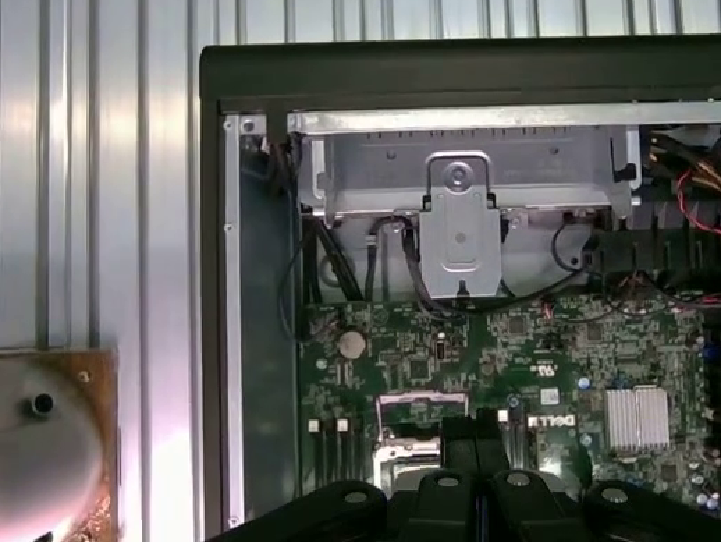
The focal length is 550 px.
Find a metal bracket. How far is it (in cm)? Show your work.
Position in the image: (460, 227)
Edges: (457, 157), (463, 295)
Size in the image = sqrt((463 - 457)^2 + (295 - 157)^2) = 138 px
Real size ≈ 8.3 cm
Distance from the camera = focal length * real size / size in the image = 550 * 8.3 / 138 = 33.1 cm
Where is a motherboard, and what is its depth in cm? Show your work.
Position in the image: (596, 392)
Edges: (299, 386), (705, 406)
Size in the image = sqrt((705 - 299)^2 + (406 - 386)^2) = 406 px
Real size ≈ 30.5 cm
Distance from the camera = focal length * real size / size in the image = 550 * 30.5 / 406 = 41.3 cm
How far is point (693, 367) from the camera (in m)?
0.41
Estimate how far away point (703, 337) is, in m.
0.41
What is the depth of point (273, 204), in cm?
34.8
